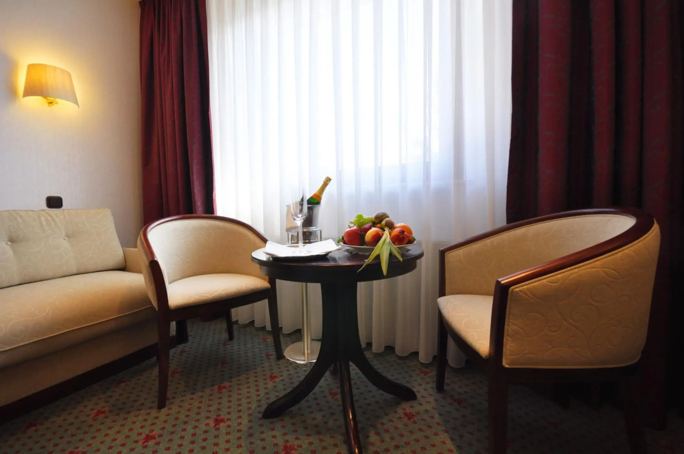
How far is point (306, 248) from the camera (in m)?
1.318
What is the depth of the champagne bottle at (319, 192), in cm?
170.6
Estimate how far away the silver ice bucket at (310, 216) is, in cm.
162.6
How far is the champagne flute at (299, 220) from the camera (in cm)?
139.6
